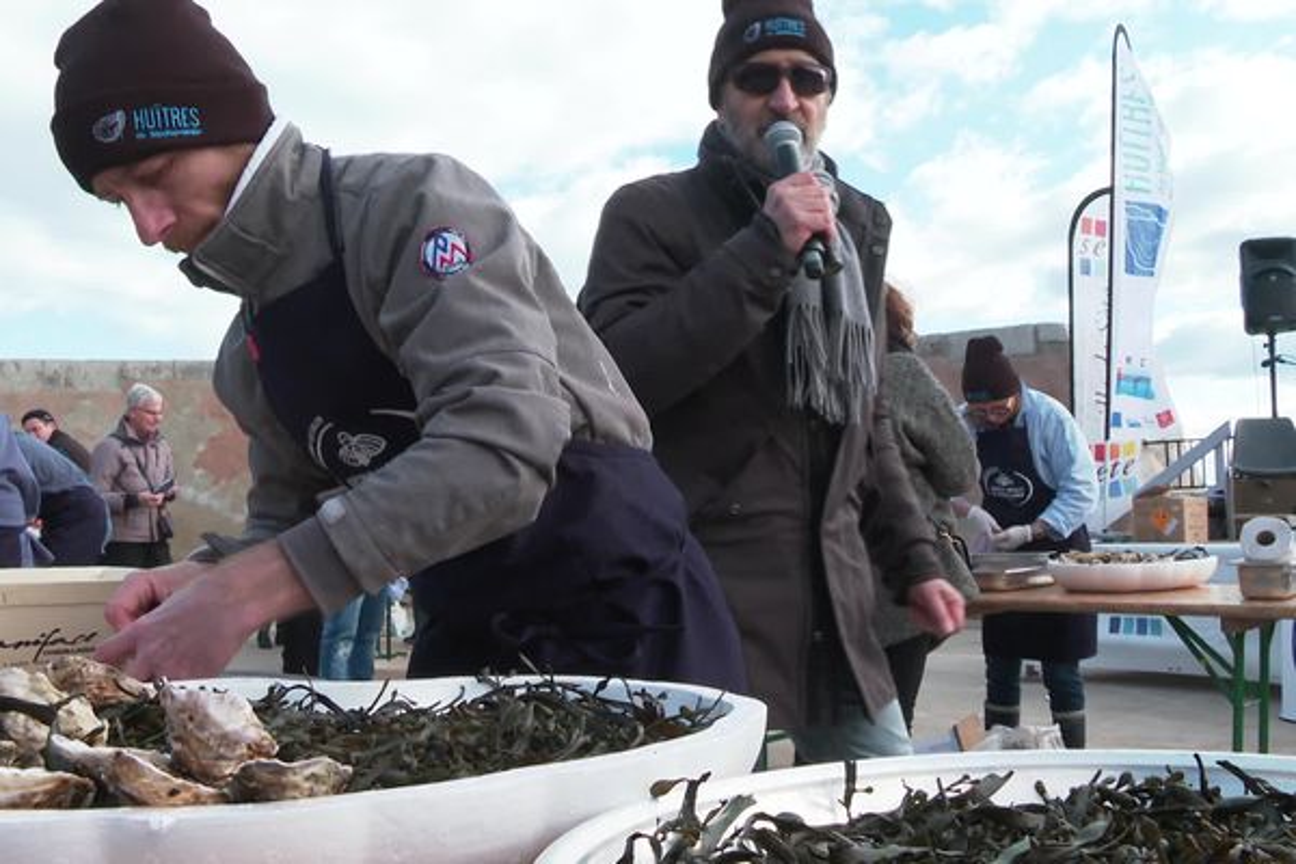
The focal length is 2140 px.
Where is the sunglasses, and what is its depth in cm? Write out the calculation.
Position in the image: (776, 74)
Edge pixels: (731, 78), (830, 81)
Size in pixels = sqrt((830 - 731)^2 + (81 - 78)^2) = 99 px
Real size: about 15.5 cm
Distance from the camera = focal length * real size / size in pixels = 2140 * 15.5 / 99 = 335.1 cm
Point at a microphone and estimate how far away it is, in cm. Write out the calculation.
Position in the image: (785, 167)
Edge pixels: (778, 122), (817, 277)
Size in pixels = sqrt((817 - 778)^2 + (277 - 122)^2) = 160 px
Real size: about 24.0 cm
Distance from the camera = focal length * real size / size in pixels = 2140 * 24.0 / 160 = 321.0 cm
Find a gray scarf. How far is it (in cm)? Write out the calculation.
Position in the image: (817, 307)
Edge pixels: (718, 124), (858, 422)
Size in pixels = sqrt((858 - 718)^2 + (422 - 124)^2) = 329 px
Real size: about 49.4 cm
Distance from the camera = focal length * real size / size in pixels = 2140 * 49.4 / 329 = 321.3 cm
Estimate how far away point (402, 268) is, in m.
2.385
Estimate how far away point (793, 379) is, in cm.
316.4
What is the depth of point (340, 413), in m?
2.527
